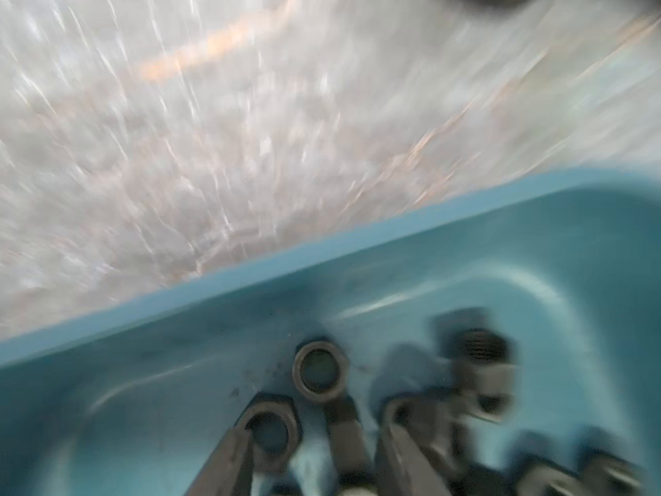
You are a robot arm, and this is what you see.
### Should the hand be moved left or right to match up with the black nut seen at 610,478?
My answer: right.

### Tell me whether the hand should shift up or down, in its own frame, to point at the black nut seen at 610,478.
Move down.

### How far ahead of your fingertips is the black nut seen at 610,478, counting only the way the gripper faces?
Still 1.3 centimeters.

